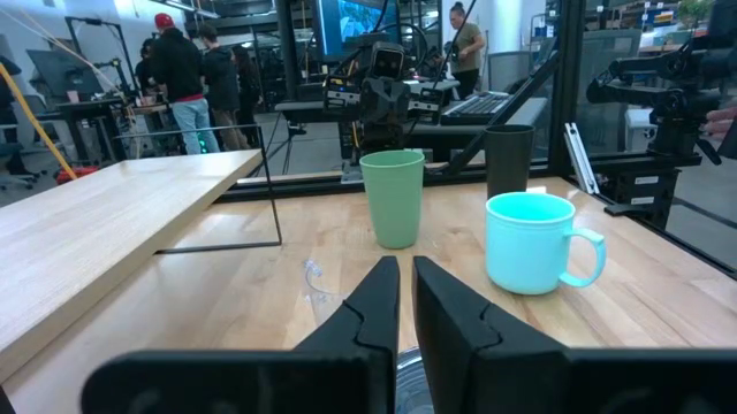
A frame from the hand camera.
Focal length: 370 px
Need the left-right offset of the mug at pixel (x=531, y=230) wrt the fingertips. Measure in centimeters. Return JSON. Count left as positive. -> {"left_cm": -14.1}
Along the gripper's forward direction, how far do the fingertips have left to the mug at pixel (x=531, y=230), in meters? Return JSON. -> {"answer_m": 0.229}
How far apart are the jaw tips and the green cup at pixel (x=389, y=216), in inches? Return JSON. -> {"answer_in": 15.2}
